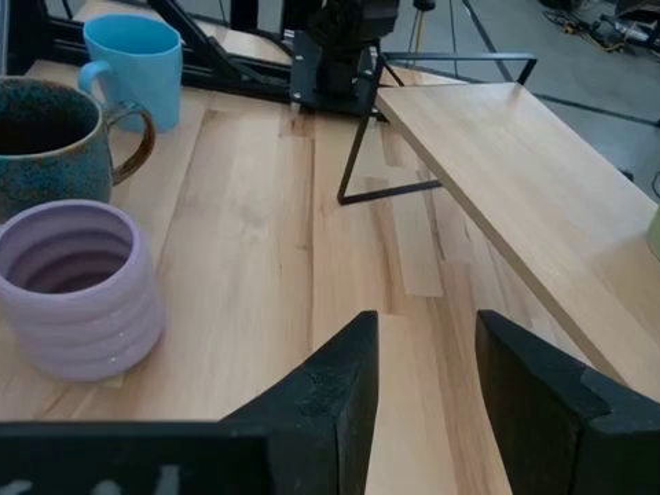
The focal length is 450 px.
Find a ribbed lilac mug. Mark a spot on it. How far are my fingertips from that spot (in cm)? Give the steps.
Where the fingertips would meet: pixel (433, 327), depth ≈ 10.9 cm
Ribbed lilac mug: pixel (65, 270), depth ≈ 31.5 cm
Forward = object depth - fingertip depth = 31.5 - 10.9 = 20.6 cm
Right of the fingertips ≈ -24.3 cm
Down from the fingertips ≈ -0.5 cm
Straight-line distance = sqrt(forward^2 + right^2 + down^2) = sqrt(20.6^2 + (-24.3)^2 + (-0.5)^2) = 31.9 cm
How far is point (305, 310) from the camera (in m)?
0.41
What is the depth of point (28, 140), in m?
0.36
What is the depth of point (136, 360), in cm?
32.0
